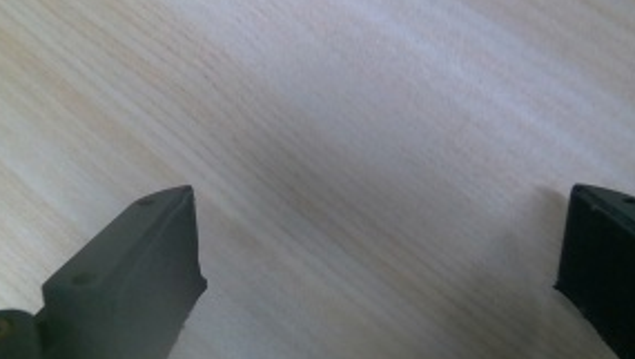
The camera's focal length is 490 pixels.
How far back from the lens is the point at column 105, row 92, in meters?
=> The camera is 0.126 m from the point at column 105, row 92.
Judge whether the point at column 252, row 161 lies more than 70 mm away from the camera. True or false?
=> true
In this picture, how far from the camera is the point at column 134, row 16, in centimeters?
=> It's roughly 12.4 cm from the lens.
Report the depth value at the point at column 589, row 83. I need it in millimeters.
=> Depth: 106 mm.
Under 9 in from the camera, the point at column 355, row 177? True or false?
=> true
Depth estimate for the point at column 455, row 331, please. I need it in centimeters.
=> Estimated at 11.2 cm.
